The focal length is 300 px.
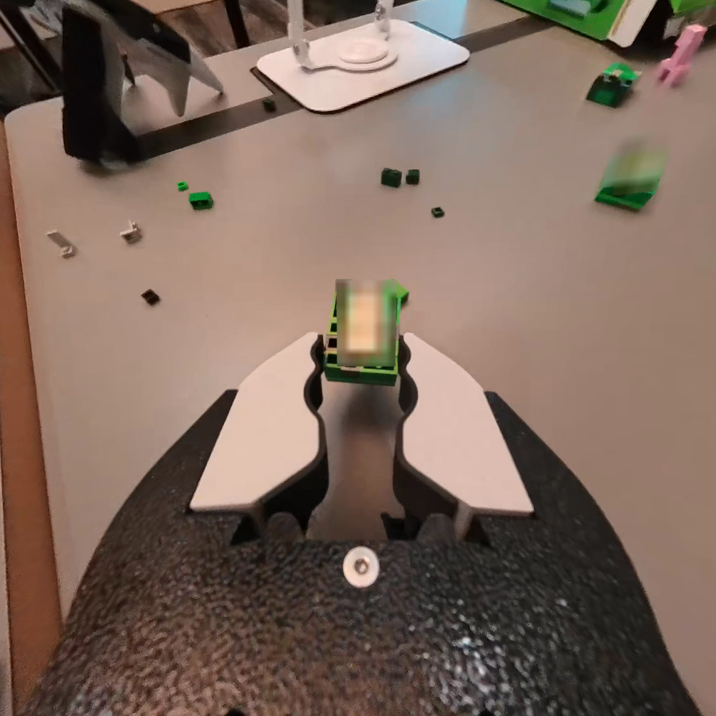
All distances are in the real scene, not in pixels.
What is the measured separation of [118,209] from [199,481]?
29.5 cm

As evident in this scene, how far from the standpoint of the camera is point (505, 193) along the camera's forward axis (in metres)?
0.250

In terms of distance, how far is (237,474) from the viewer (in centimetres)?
6.8

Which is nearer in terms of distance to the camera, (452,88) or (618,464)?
(618,464)

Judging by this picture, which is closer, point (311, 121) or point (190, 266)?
point (190, 266)

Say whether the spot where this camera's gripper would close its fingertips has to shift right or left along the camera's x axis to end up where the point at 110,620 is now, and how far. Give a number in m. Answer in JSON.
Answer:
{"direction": "left", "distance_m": 0.039}

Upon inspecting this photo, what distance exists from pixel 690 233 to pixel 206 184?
1.276 feet

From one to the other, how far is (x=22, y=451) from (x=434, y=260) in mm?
263

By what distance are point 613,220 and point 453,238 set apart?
12.5cm

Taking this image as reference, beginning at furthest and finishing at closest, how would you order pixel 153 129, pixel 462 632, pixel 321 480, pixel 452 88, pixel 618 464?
pixel 452 88 → pixel 153 129 → pixel 618 464 → pixel 321 480 → pixel 462 632

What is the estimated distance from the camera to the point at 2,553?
0.123 metres

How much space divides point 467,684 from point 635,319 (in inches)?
9.13

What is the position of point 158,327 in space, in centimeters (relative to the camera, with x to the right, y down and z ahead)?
(-13.1, -2.0, 19.7)

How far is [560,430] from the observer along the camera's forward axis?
0.526 ft

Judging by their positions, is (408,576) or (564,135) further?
(564,135)

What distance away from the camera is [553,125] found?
0.294 m

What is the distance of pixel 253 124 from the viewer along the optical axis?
0.312 m

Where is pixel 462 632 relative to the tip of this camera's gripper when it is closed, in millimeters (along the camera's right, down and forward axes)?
(14, 48, -101)

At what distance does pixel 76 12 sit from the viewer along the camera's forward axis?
0.755 feet

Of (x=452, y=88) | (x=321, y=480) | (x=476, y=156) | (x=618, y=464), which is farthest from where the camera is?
(x=452, y=88)

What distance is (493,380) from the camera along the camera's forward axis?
0.573 ft

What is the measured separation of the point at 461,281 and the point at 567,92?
30.0cm

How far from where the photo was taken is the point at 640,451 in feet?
0.505

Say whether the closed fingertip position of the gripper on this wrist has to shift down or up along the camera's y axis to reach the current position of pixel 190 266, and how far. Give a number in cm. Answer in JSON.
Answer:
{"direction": "up", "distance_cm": 5.8}

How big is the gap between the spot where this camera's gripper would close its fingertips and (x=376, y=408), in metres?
0.046

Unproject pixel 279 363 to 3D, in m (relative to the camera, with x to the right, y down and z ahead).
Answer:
(-0.028, 0.002, 0.105)

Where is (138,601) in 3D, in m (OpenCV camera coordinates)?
(-0.035, 0.039, 0.048)
